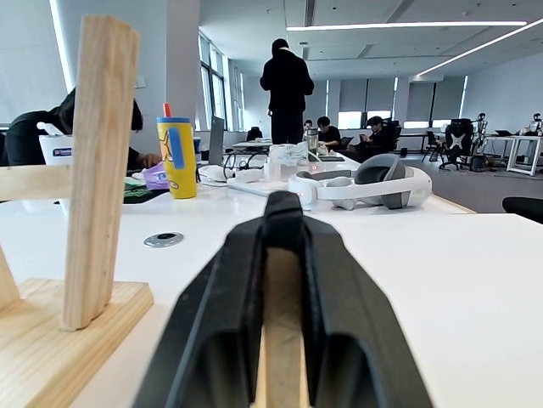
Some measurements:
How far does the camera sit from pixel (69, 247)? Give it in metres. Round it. I'd say 0.16 metres.
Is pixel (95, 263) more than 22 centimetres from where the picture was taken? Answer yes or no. No.
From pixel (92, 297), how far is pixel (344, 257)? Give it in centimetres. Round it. Approximately 18 centimetres.
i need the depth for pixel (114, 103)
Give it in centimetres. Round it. Roughly 15 centimetres from the viewpoint.
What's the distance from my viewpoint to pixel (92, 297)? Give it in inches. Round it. About 7 inches from the camera.
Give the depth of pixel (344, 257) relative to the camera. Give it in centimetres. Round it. Roughly 7 centimetres from the viewpoint.
